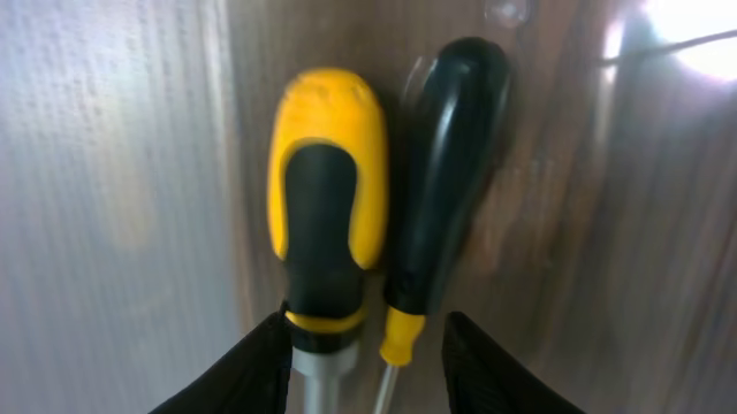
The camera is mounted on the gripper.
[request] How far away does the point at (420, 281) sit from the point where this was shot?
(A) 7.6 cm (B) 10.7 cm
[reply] (B) 10.7 cm
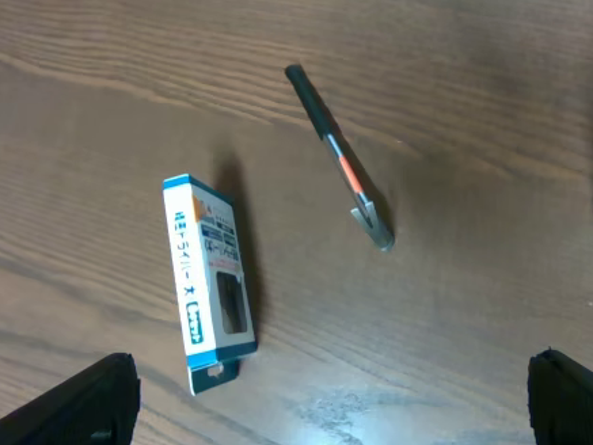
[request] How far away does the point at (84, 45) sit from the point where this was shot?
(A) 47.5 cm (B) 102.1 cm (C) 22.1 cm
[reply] (A) 47.5 cm
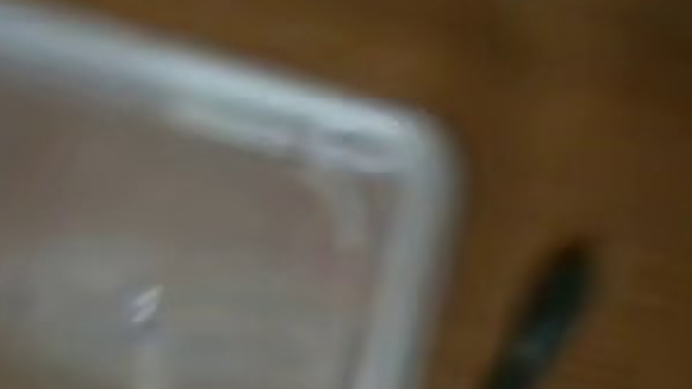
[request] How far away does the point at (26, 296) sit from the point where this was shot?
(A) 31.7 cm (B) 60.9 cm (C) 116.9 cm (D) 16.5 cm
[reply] (A) 31.7 cm
